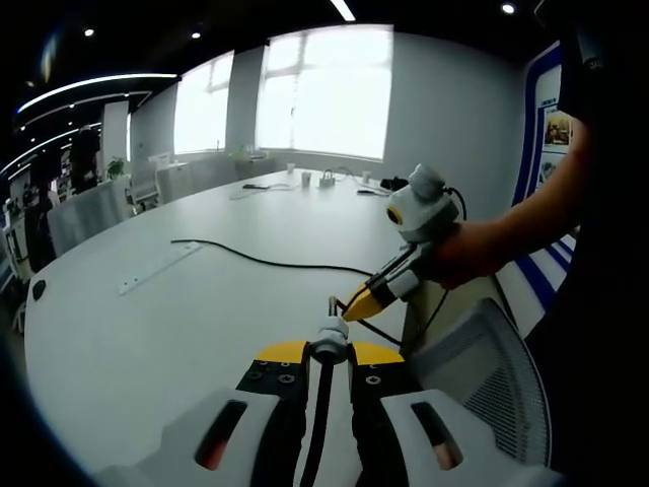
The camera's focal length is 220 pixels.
Query: What's the z-distance of the gland at (x=330, y=340) from the camera? Measure in meters. Leave out the unit.
Result: 0.1
Query: Estimate the distance between the camera and the surface at (x=257, y=124). Measure in meters. Leave out the unit.
Result: 2.7
Query: Report the point-to-point distance between the surface at (x=387, y=112) and the gland at (x=330, y=340). Measure in meters. Leave out the unit.
Result: 2.5
Query: Which object, the surface at (x=256, y=106) or the surface at (x=375, y=290), has more distance to the camera?
Result: surface at (x=256, y=106)
Query: Need depth of the surface at (x=335, y=194) from the camera. Measure in meters. Leave out the unit.
Result: 1.2
Query: From the viewpoint of this shot, is the surface at (x=247, y=83) under 1.1 m away?
Result: No
Query: I want to know how far the surface at (x=292, y=94) is from the camera. Measure in meters. Leave out the unit.
Result: 2.3
